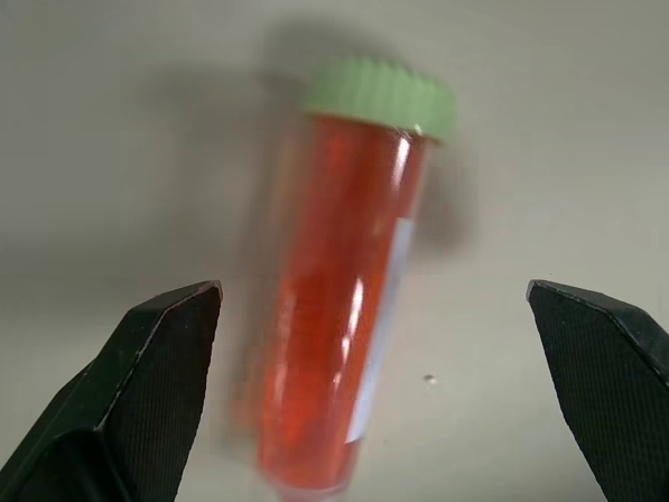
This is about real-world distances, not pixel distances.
Prompt: Can you measure the point at <290, 373> to the point at <346, 174>? Reply in plain English.
Response: Between the point at <290, 373> and the point at <346, 174>, the distance is 5.0 cm.

Prompt: Give me the range from the camera to the point at <123, 322>. Reply in plain English.
Response: The camera is separated from the point at <123, 322> by 7.1 cm.

Prompt: Find the depth of the point at <290, 373>. Reply in plain English.
Response: The point at <290, 373> is at a depth of 10.9 cm.

Prompt: Between the point at <123, 322> and the point at <210, 165>, what's the distance? Reply in plain English.
Response: In the real scene, the point at <123, 322> and the point at <210, 165> are separated by 5.3 cm, point to point.

